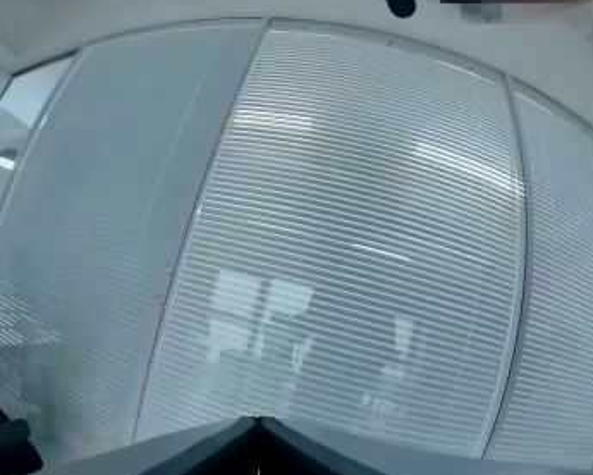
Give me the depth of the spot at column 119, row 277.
It's 73.0 centimeters away.
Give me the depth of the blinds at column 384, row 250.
It's 75.5 centimeters away.
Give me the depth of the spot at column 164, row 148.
It's 88.0 centimeters away.
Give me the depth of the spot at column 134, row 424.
It's 57.6 centimeters away.
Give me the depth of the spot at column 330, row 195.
It's 80.8 centimeters away.
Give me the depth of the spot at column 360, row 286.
It's 72.1 centimeters away.
